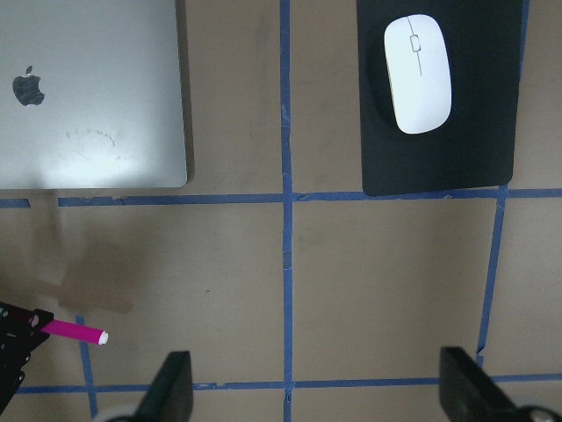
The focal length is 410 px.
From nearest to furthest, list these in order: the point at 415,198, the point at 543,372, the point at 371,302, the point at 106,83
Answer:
the point at 106,83 < the point at 415,198 < the point at 371,302 < the point at 543,372

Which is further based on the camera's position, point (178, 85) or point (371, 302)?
point (371, 302)

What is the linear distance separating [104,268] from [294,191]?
23.4 cm

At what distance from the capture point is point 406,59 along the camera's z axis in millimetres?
388

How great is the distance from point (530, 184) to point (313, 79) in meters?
0.267

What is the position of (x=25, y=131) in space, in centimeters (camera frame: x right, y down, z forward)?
(-26.8, -7.9, 41.5)

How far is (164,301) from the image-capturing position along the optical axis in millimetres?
476

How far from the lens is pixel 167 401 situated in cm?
11.6

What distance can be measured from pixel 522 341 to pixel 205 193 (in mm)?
425

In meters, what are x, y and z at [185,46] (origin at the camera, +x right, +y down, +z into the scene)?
(-0.100, -0.161, 0.404)

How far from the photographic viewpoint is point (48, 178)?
1.404 feet

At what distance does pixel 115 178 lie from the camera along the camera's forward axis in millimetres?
429

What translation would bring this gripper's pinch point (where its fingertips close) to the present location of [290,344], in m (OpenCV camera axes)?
(-0.006, 0.105, 0.335)

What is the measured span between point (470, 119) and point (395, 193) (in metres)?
0.109

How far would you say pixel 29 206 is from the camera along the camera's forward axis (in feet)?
1.453

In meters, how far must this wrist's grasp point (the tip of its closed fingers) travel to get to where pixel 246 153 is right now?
0.303

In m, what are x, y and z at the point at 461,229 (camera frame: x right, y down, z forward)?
(0.199, 0.024, 0.461)

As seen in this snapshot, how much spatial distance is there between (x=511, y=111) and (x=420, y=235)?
6.36 inches

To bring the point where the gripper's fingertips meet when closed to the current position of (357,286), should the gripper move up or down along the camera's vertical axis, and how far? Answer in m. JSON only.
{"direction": "down", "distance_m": 0.031}

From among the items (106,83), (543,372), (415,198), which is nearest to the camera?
(106,83)

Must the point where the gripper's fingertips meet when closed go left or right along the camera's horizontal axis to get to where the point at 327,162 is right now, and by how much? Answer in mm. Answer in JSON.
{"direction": "right", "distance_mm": 33}

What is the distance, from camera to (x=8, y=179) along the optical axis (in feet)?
1.403

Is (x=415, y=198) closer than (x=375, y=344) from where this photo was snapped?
Yes

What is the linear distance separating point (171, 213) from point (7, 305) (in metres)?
0.171

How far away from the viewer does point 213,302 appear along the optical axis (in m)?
0.478

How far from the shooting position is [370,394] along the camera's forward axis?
1.692ft
